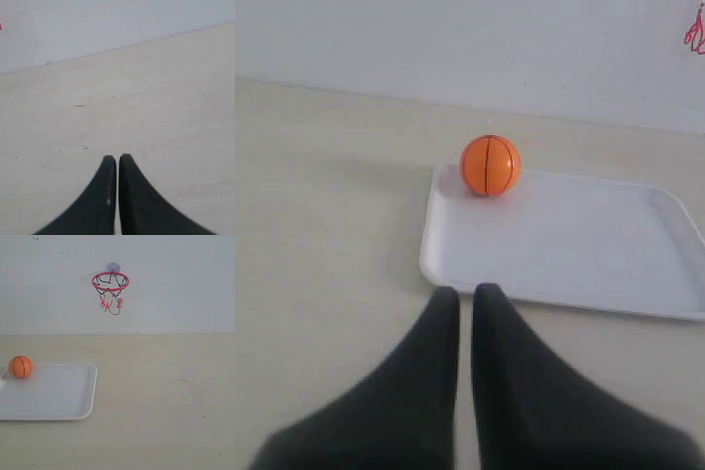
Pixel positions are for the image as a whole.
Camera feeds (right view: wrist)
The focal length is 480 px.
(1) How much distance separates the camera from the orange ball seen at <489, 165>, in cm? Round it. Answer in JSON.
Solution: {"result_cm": 45}
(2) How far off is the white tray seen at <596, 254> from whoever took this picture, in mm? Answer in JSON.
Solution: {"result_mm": 437}
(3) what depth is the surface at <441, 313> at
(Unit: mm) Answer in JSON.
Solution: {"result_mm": 100}
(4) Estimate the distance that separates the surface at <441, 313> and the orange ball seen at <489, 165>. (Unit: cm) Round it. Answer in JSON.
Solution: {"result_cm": 36}
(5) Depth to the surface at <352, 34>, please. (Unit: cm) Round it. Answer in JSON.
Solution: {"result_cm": 60}
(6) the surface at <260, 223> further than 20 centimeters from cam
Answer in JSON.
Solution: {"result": true}
